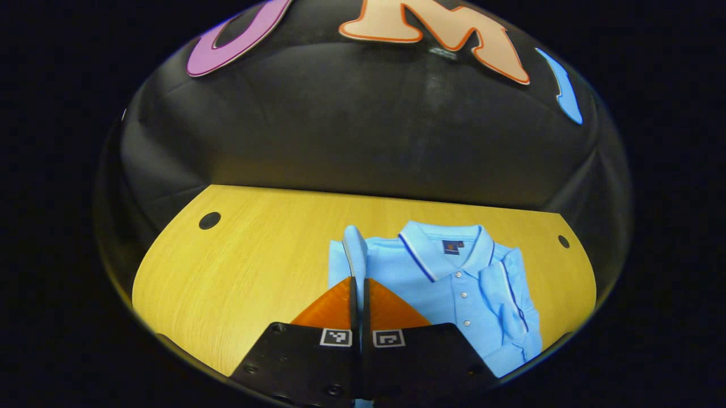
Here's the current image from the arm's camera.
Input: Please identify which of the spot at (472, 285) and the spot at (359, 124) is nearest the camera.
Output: Of the spot at (472, 285) and the spot at (359, 124), the shallower in depth is the spot at (472, 285).
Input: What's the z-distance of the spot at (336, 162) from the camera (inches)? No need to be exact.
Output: In camera coordinates, the spot at (336, 162) has a depth of 11 in.
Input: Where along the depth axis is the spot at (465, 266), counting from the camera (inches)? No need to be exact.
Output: The distance from the camera to the spot at (465, 266) is 8 in.
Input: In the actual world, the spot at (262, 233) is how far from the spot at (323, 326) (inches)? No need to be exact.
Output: A string stretched from the spot at (262, 233) to the spot at (323, 326) would measure 9 in.
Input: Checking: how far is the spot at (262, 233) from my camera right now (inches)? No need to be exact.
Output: The distance from the camera to the spot at (262, 233) is 10 in.
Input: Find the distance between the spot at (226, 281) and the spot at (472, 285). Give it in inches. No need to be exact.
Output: Between the spot at (226, 281) and the spot at (472, 285), the distance is 13 in.
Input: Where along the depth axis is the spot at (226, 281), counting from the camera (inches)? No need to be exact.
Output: The depth of the spot at (226, 281) is 7 in.
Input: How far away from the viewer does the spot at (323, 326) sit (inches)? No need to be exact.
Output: The camera is separated from the spot at (323, 326) by 3 in.
